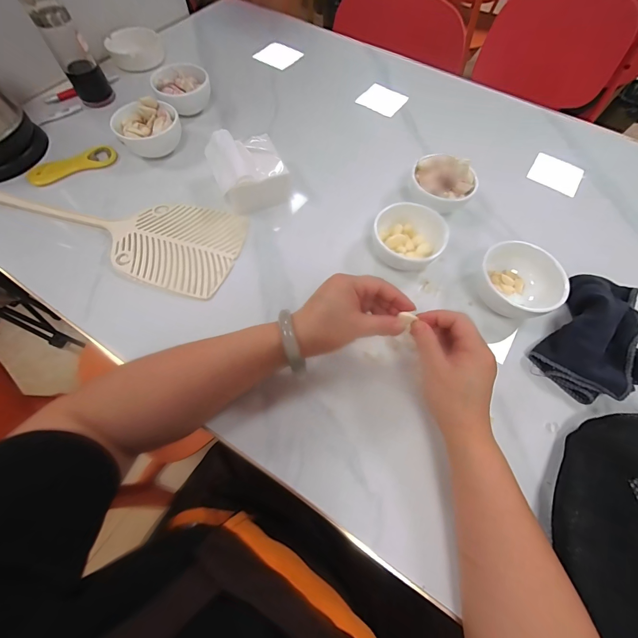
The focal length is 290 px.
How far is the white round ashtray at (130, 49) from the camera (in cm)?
60.2
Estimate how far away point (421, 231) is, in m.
0.369
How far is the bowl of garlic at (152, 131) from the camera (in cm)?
47.5
